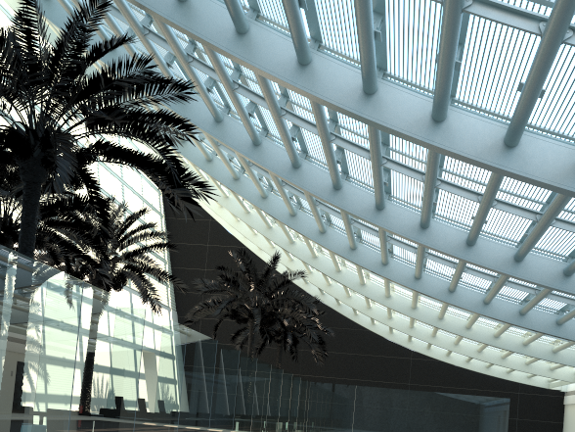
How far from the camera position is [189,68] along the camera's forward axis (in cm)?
1553

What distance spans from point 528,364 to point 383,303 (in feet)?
27.7

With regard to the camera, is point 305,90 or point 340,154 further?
point 340,154

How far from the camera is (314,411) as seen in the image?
130ft

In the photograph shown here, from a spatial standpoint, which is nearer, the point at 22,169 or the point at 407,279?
the point at 22,169

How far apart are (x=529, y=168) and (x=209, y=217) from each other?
33600mm

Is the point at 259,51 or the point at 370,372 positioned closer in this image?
the point at 259,51

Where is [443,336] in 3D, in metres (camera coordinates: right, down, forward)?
(6.32, 4.86, 34.40)

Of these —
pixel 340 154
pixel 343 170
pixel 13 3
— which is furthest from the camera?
pixel 13 3

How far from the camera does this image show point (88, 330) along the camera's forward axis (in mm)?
11563

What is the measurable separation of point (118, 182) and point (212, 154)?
13.3 meters

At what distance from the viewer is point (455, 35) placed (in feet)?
29.1

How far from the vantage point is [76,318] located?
11140 millimetres

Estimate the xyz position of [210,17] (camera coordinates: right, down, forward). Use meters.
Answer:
(-1.03, -2.60, 11.97)

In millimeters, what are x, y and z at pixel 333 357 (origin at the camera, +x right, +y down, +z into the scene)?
(2286, 6859, 41310)

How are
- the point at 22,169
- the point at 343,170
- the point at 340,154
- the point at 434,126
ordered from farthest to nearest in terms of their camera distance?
the point at 343,170, the point at 340,154, the point at 22,169, the point at 434,126

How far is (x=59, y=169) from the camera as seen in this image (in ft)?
35.7

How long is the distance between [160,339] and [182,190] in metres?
4.04

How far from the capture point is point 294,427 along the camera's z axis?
3497cm

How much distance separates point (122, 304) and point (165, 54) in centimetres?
635

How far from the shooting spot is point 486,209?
14.1m

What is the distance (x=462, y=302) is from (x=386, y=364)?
18.9 meters

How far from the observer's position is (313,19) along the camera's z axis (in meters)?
11.2
